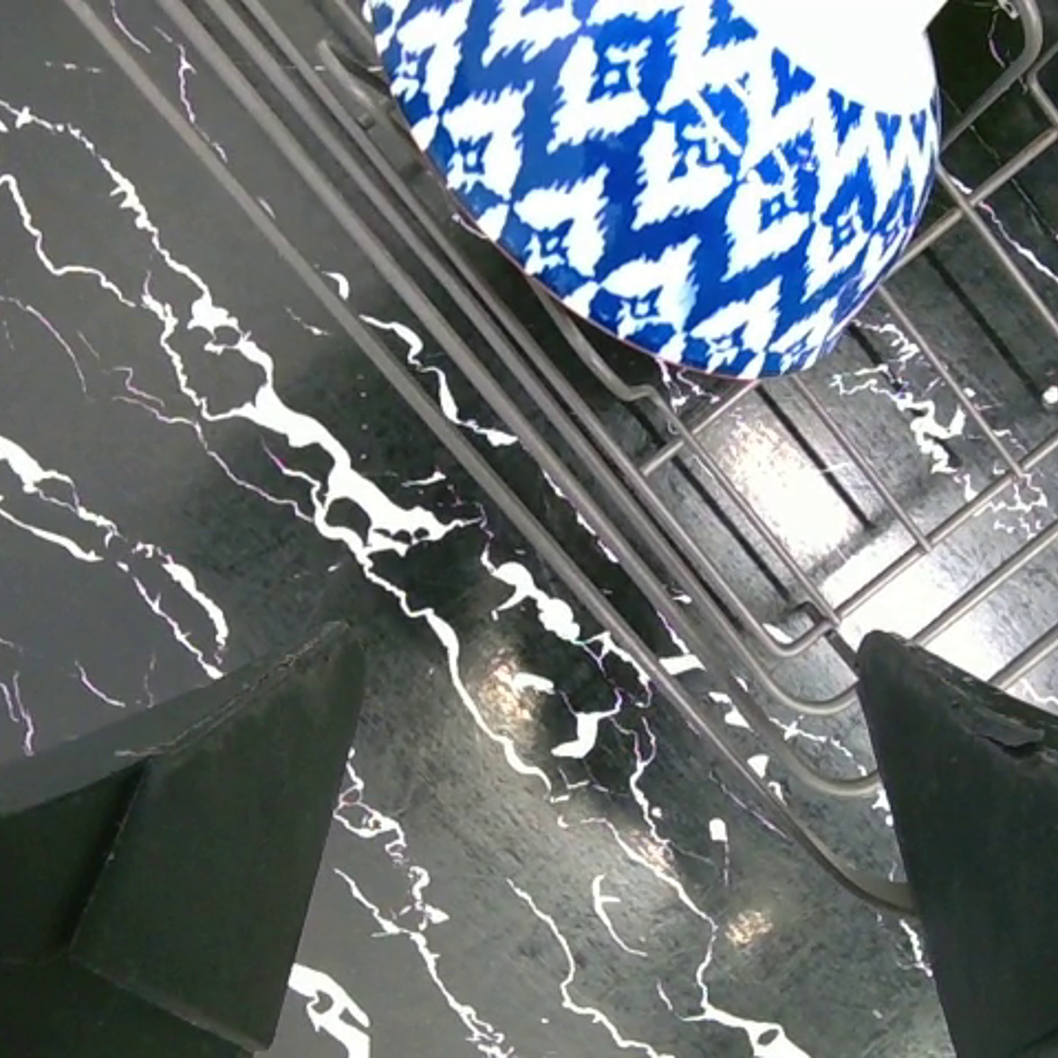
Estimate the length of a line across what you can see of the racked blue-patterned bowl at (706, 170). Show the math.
Actual size ≈ 8.2 cm
Edges: (450, 189), (926, 189)
Apparent size = 926 − 450 = 476 px
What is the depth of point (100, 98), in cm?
22.3
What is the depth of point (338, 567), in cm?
23.6
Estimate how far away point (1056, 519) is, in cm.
23.2
